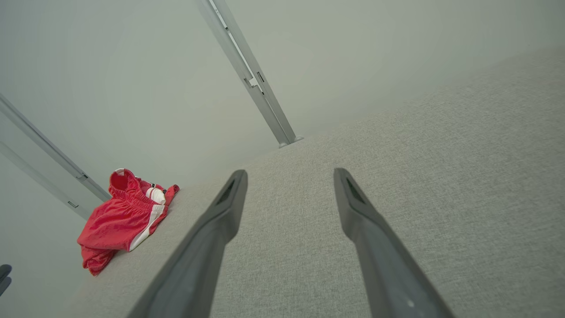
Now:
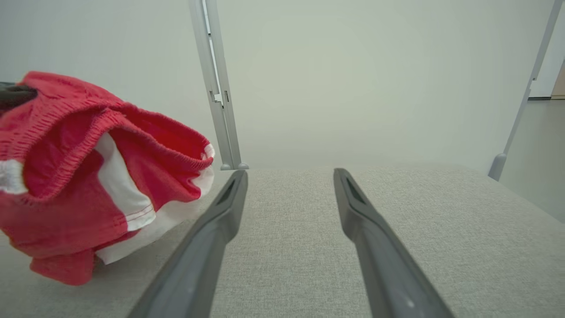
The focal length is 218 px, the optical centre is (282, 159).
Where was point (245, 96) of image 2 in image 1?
[277, 69]
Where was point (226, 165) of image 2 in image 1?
[282, 143]
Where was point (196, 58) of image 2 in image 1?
[221, 53]
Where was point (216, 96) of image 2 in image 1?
[251, 81]
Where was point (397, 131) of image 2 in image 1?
[460, 40]
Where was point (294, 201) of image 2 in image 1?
[362, 151]
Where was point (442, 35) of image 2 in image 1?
out of view
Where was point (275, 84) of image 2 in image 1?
[303, 44]
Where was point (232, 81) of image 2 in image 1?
[261, 59]
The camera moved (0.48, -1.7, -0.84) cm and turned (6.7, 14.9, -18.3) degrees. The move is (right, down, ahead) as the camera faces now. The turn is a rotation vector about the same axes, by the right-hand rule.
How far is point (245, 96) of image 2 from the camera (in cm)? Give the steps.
Match in image 1: (277, 69)
Lens distortion: small
With the camera's turn undone = (277, 69) rotated by (-6.7, -14.9, 18.3) degrees = (246, 90)
Shift in y = 90 − 96 = -6 px, too small to triangulate
Depth ≈ 70.6 cm
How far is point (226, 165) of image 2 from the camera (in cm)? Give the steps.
Match in image 1: (282, 143)
Lens distortion: small
With the camera's turn undone = (282, 143) rotated by (-6.7, -14.9, 18.3) degrees = (226, 160)
Shift in y = 160 − 165 = -5 px, too small to triangulate
Depth ≈ 81.4 cm
